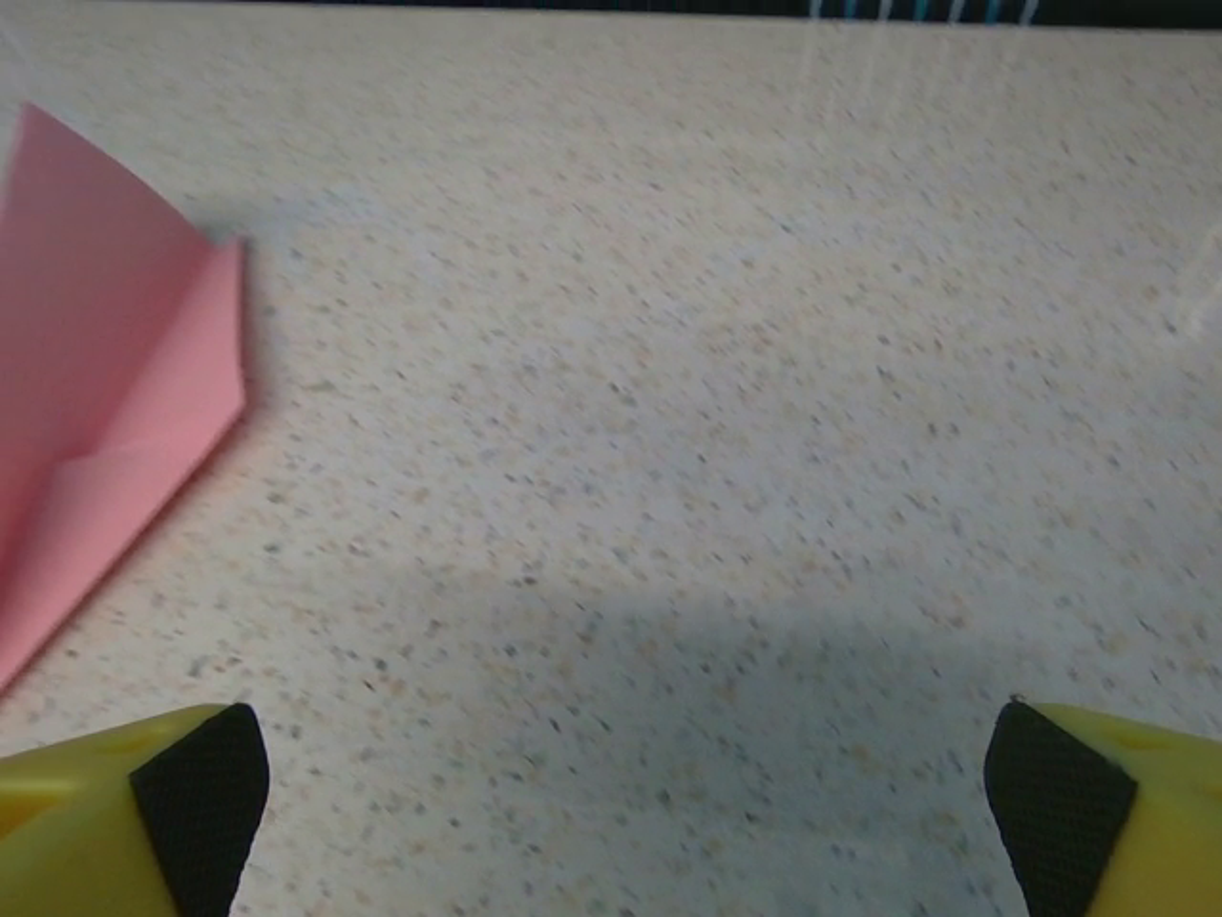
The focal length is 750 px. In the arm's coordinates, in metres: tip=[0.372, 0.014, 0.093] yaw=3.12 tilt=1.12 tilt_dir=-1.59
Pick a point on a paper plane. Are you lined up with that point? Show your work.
Paper plane: at (113, 440)
Going straight down, the gripper lands at: (628, 869)
Error right in the image ~ -0.161 m
Error up in the image ~ 0.121 m
Image right, in the arm's axes = (cos(yaw), sin(yaw)) = (cos(3.12), sin(3.12)) = (-1.000, 0.022)
Image up, in the arm's axes = (-sin(yaw), cos(yaw)) = (-0.022, -1.000)
Move = error right * image right + error up * image up = -0.161 * (-1.000, 0.022) + 0.121 * (-0.022, -1.000) = (0.158, -0.125) m
Goal = tip + move = (0.372, 0.014) + (0.158, -0.125) = (0.530, -0.111) m
Length of the move = sqrt(0.158**2 + (-0.125)**2) = 0.201 m
Lined up (within 0.02 m)? 0.201 >= 0.02, so no
